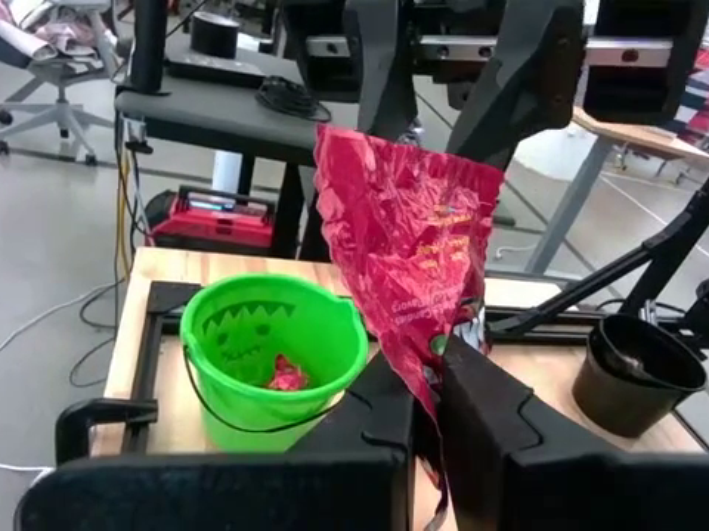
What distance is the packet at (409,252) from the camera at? Roughly 90 mm.
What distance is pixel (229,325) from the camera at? Roughly 501 mm.
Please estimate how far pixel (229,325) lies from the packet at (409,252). Roughly 438 mm.
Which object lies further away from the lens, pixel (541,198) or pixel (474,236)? Pixel (541,198).
